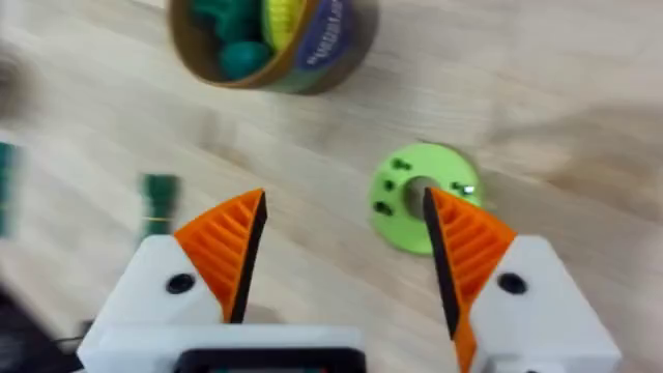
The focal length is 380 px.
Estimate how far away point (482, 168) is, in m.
0.297
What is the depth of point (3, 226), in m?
0.634
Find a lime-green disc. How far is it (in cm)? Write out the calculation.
Pixel: (427, 164)
Edge pixels: (380, 233), (461, 155)
Size in the image = √((461 − 380)² + (233 − 155)²) = 112 px
Actual size ≈ 8.9 cm
Depth = focal length × actual size ÷ size in the image = 380 × 8.9 ÷ 112 = 30.2 cm
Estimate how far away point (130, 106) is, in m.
0.487
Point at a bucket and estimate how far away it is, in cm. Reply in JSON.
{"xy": [295, 70], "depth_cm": 29.3}
